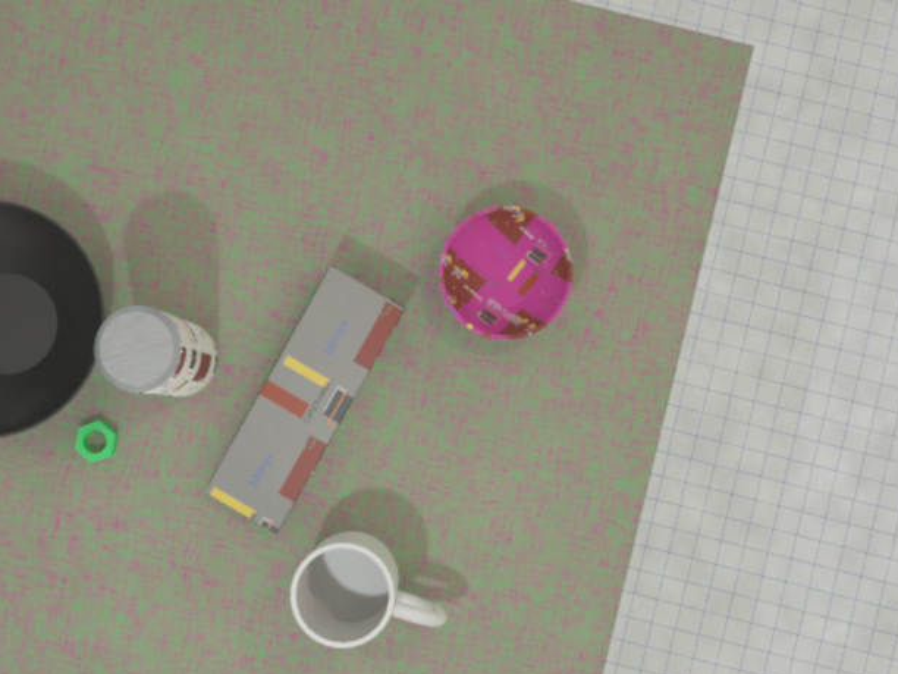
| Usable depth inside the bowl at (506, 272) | 1.1 inches |
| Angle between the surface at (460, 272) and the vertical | 47° |
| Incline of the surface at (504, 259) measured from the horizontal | 0° |
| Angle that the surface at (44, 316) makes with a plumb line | 90° |
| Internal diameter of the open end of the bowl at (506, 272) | 3.4 inches |
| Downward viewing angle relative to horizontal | 86° |
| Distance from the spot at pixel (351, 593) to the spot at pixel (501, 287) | 9.5 inches |
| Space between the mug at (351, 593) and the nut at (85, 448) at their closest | 6.1 inches |
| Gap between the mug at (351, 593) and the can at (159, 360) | 5.4 inches |
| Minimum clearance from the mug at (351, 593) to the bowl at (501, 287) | 6.3 inches |
